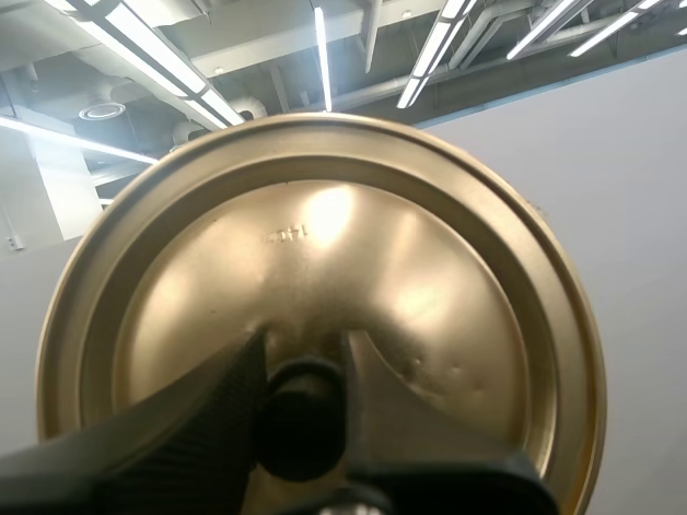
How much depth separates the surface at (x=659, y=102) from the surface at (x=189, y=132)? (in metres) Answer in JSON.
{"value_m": 3.65}
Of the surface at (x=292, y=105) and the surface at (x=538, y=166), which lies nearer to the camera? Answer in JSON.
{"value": "surface at (x=538, y=166)"}
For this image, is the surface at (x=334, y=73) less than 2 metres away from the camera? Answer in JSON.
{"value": false}
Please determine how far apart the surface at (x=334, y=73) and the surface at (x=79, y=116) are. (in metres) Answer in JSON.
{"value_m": 2.65}
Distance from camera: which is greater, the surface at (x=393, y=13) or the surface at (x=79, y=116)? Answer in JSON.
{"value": "surface at (x=393, y=13)"}
